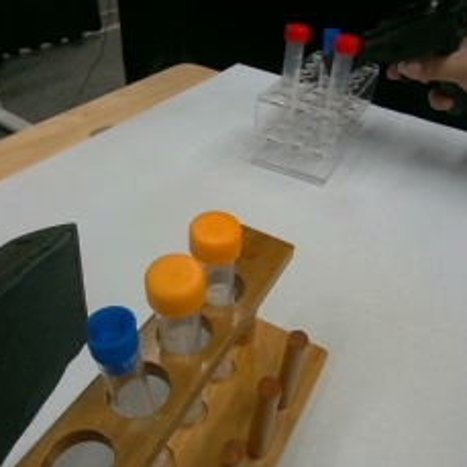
Question: If the blue cap @ (113, 335) were nudged toward the picture's centre line, which way would it travel, right or left?
Answer: Right.

Question: Would the NumPy slice img[:, img.shape[1] // 2:] include the blue cap @ (113, 335)?
Answer: No.

